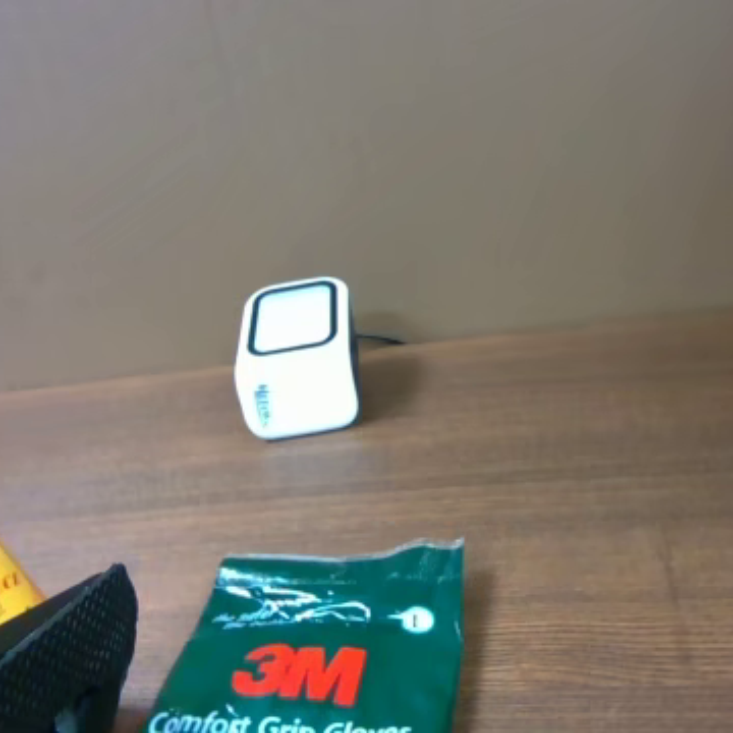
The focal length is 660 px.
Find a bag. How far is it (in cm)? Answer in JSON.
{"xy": [326, 644], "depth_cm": 30.6}
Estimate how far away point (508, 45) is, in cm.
52.0
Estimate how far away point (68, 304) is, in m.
0.652
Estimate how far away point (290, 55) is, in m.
0.534
